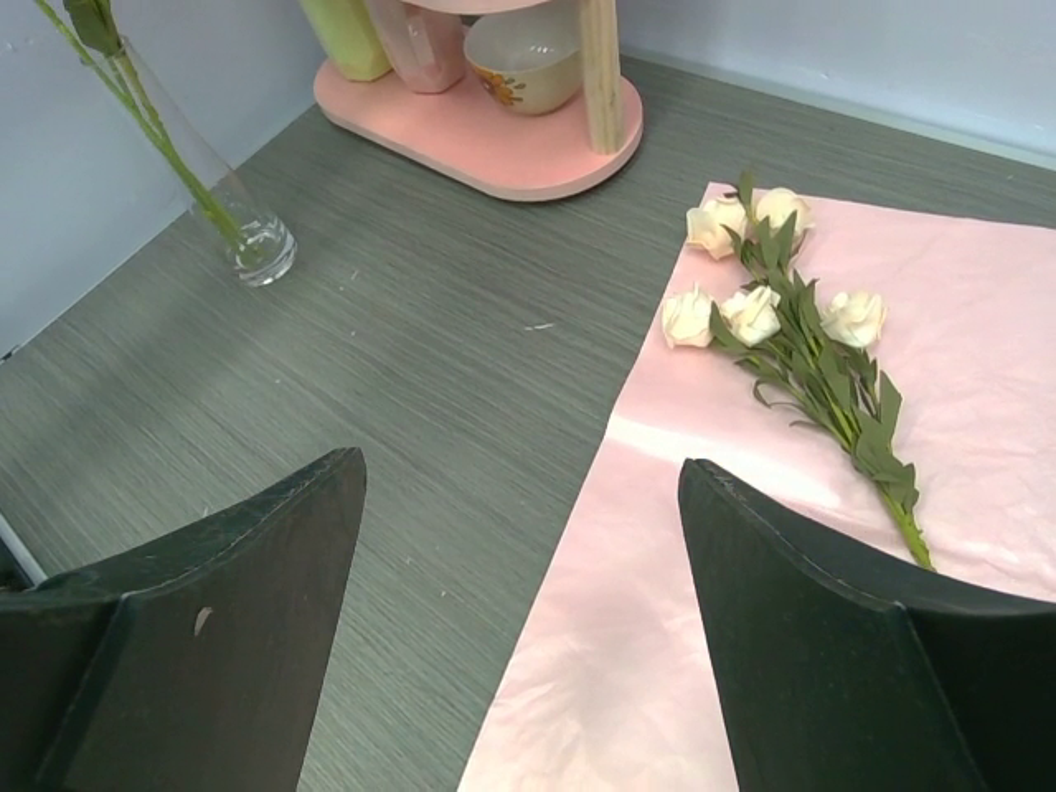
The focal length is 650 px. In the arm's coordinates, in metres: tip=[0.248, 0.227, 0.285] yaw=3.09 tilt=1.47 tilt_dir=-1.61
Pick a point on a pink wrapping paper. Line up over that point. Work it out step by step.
Pink wrapping paper: at (606, 700)
Spot straight below the gripper: (616, 682)
Gap right in the picture: about -0.007 m
Gap up in the picture: about -0.009 m
Picture right, in the arm's axes = (cos(yaw), sin(yaw)) = (cos(3.09), sin(3.09)) = (-0.999, 0.052)
Picture up, in the arm's axes = (-sin(yaw), cos(yaw)) = (-0.052, -0.999)
Move = gap right * picture right + gap up * picture up = -0.007 * (-0.999, 0.052) + (-0.009) * (-0.052, -0.999) = (0.007, 0.009) m
New position = tip + move = (0.248, 0.227) + (0.007, 0.009) = (0.255, 0.236) m
Distance to move = sqrt(0.007^2 + 0.009^2) = 0.011 m
Lined up before moving (within 0.02 m)? 0.011 < 0.02, so yes
